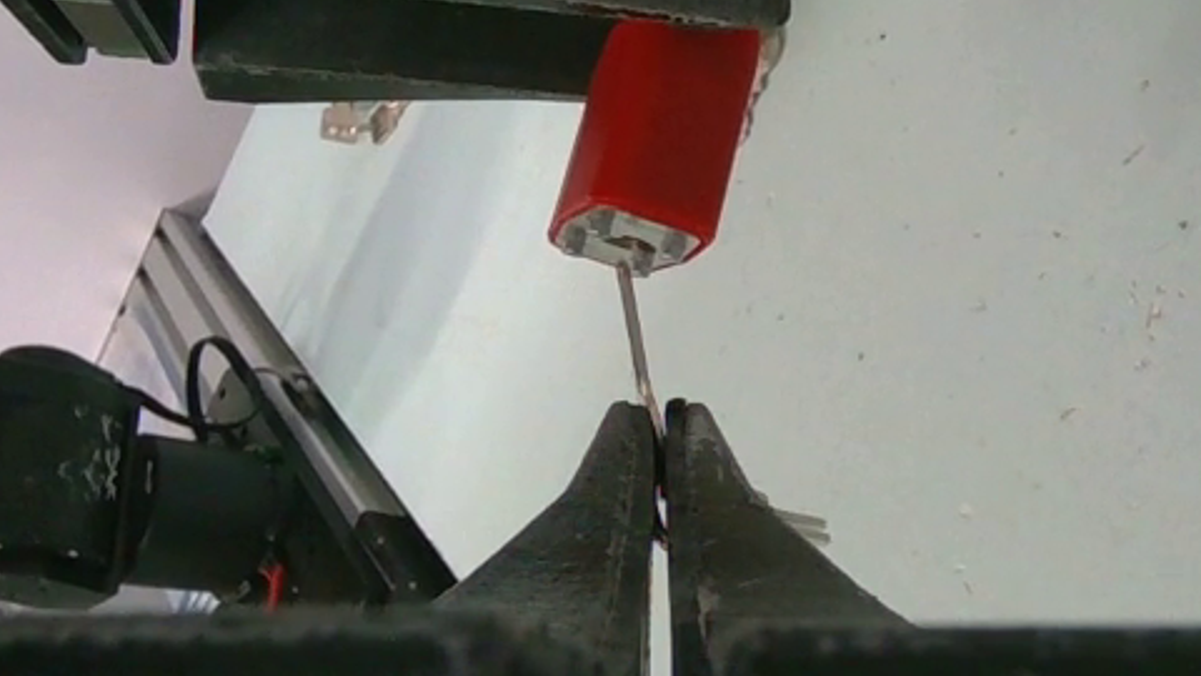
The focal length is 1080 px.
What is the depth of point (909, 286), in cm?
28.5
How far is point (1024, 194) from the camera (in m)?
0.267
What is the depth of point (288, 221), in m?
0.569
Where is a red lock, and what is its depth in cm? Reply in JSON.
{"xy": [654, 151], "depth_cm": 13.5}
